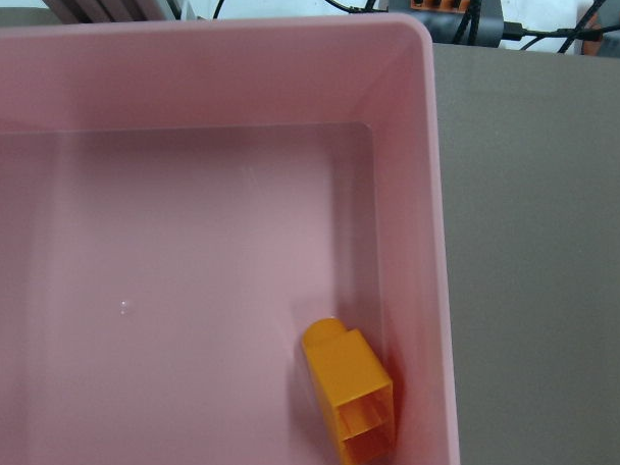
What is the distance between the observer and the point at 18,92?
249 mm

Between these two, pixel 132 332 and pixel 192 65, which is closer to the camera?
pixel 192 65

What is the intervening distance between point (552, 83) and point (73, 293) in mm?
328

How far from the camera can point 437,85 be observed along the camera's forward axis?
0.30 metres

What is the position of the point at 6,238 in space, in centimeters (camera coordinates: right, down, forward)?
(-18.7, 0.3, 29.0)

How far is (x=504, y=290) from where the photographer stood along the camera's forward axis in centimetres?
28.8

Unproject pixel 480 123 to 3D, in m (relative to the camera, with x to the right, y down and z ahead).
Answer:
(0.108, -0.069, 0.300)

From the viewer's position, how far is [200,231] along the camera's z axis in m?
0.29

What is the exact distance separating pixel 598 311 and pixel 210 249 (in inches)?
9.40

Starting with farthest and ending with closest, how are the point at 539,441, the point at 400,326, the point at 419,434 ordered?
1. the point at 539,441
2. the point at 400,326
3. the point at 419,434

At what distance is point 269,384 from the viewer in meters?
0.28

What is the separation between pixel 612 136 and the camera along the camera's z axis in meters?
0.30

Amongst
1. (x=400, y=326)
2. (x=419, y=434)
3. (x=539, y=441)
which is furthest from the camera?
(x=539, y=441)

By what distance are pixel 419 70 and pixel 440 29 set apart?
0.715 feet

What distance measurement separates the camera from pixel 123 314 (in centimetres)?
28.4

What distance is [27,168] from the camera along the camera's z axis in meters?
0.29

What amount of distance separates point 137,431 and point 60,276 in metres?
0.10

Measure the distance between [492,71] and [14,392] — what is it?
355mm

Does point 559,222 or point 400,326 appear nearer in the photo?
point 400,326

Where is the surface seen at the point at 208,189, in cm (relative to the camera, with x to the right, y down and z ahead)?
(-6.3, -2.7, 29.4)

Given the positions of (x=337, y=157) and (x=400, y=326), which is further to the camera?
(x=337, y=157)

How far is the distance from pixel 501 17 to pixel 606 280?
0.23 metres

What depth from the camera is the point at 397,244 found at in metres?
0.25
